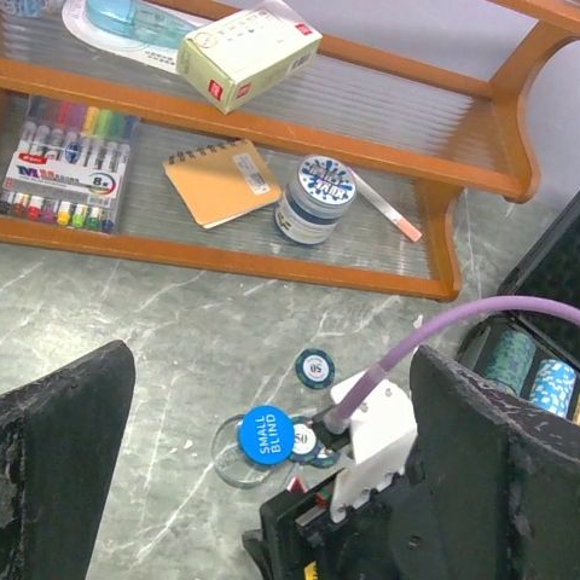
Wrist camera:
Is the blue disc at pixel 266,425 located at the right of the gripper, in this picture?

No.

Tell me whether the jaws would still fall short of the blue disc at pixel 266,425 once pushed 5 centimetres along their axis.

Yes.

